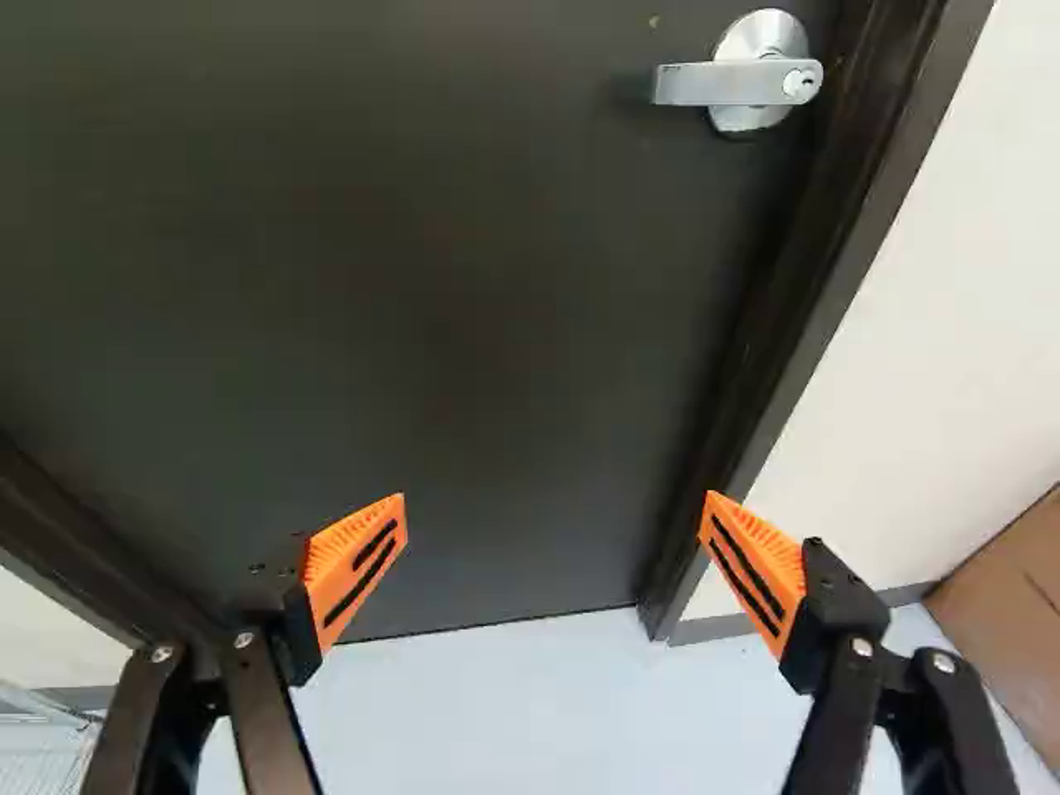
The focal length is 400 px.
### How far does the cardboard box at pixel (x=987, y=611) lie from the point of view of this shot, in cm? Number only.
76.4

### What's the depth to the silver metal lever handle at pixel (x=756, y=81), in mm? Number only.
270

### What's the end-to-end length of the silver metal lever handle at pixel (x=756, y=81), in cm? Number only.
12.0

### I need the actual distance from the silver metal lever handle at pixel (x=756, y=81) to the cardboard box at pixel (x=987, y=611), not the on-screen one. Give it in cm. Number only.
109.7

